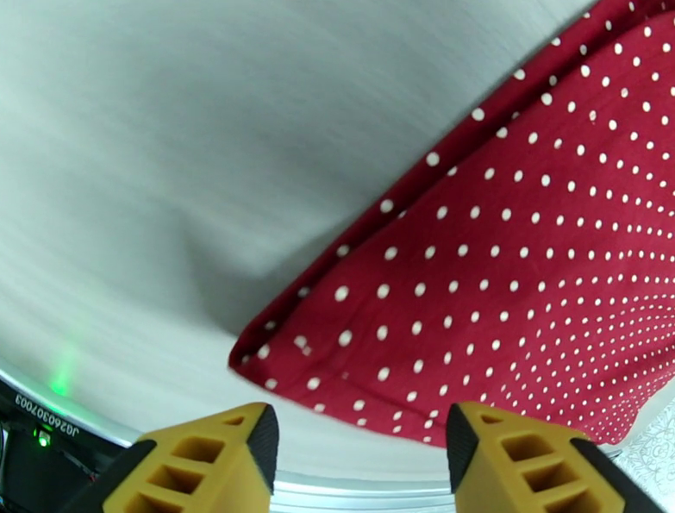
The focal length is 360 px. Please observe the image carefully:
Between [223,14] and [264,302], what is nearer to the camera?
[223,14]

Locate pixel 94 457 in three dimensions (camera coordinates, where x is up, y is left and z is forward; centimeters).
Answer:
(-11.9, 14.6, 14.7)

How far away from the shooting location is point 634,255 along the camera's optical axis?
122mm

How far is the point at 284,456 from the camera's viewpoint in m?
0.16

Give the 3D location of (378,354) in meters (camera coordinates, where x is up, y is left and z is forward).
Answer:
(-0.033, -0.013, 0.118)

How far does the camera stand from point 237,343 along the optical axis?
110 millimetres

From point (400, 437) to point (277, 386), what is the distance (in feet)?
0.24

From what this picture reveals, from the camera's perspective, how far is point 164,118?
73 millimetres

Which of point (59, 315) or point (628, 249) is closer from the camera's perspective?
point (59, 315)

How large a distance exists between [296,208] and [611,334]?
0.18 meters

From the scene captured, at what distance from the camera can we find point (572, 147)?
9.1 cm

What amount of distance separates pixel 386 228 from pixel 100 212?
8.0 centimetres

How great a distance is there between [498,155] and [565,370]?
134 mm

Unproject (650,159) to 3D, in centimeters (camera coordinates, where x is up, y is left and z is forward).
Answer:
(3.8, -12.5, 9.7)

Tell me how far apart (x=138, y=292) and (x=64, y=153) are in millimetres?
48

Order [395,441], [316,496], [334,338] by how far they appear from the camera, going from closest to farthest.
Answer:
[334,338], [395,441], [316,496]

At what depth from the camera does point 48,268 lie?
0.09 metres

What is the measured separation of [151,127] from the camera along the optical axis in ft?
0.24

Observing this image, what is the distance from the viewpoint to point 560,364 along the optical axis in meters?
0.15

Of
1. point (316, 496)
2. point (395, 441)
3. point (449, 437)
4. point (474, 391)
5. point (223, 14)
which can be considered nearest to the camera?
point (223, 14)

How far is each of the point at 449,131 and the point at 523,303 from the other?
73 millimetres

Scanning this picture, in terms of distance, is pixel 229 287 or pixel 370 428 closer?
pixel 229 287

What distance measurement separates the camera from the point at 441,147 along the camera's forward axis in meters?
0.09
